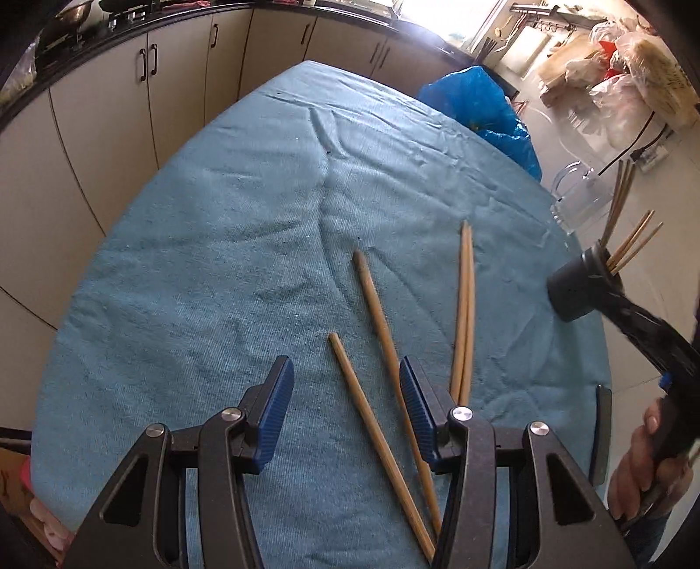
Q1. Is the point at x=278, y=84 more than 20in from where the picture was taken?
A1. no

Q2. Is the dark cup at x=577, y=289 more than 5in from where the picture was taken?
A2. yes

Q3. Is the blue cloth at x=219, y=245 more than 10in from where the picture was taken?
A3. no

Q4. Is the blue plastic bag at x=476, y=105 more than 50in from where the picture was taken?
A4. no

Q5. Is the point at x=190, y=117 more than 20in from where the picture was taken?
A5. yes

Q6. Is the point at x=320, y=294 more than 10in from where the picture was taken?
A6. no

